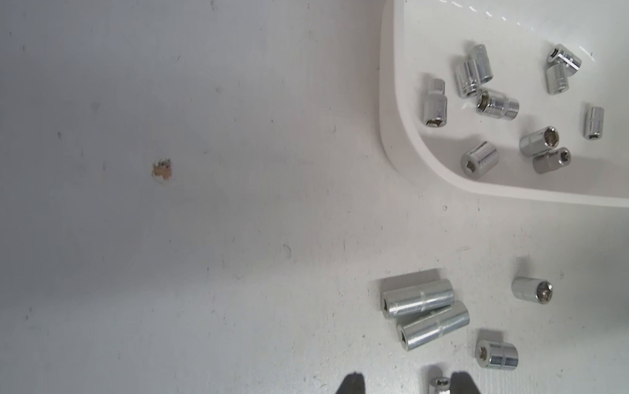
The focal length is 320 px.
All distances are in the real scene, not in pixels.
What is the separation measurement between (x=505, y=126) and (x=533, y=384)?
19.6 centimetres

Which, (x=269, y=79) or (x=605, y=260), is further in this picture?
(x=605, y=260)

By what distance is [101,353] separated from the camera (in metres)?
0.188

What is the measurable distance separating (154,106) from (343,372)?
0.184 metres

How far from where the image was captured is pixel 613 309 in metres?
0.233

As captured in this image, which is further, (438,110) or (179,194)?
(438,110)

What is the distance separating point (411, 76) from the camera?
8.91 inches

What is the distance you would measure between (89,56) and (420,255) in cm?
22.3

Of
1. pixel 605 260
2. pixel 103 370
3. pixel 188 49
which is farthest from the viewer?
pixel 605 260

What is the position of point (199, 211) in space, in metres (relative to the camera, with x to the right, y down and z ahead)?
(-0.062, 0.008, 0.200)

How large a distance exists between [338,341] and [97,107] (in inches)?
7.20

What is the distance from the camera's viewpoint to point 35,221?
19.2 centimetres

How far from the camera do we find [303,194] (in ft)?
0.679

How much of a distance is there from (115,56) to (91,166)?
0.058m

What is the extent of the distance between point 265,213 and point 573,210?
0.257m

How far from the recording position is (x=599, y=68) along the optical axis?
0.249 m

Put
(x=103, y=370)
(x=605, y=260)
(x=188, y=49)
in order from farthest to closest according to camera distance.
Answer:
1. (x=605, y=260)
2. (x=188, y=49)
3. (x=103, y=370)

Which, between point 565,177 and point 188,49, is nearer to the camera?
point 188,49

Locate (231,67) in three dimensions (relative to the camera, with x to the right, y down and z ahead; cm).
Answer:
(-4.7, -7.4, 20.9)

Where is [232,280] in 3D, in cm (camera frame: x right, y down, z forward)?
(-4.4, 4.5, 19.8)

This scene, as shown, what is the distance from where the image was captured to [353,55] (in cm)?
21.9

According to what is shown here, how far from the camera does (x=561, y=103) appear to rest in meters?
0.249

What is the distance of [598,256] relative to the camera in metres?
0.236
